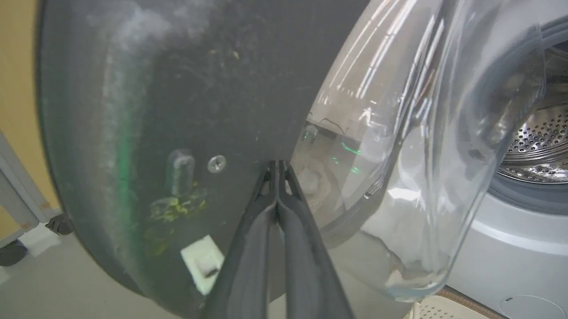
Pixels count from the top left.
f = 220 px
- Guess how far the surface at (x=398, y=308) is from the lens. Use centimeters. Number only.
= 50.6
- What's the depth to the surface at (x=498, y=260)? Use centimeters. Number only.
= 44.0
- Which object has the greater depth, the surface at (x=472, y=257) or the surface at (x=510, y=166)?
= surface at (x=472, y=257)
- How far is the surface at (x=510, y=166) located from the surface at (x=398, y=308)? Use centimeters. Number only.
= 40.0
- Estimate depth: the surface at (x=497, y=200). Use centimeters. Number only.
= 41.1
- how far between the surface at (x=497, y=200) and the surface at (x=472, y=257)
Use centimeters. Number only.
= 15.5
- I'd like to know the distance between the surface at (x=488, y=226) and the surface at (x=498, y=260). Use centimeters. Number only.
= 8.6
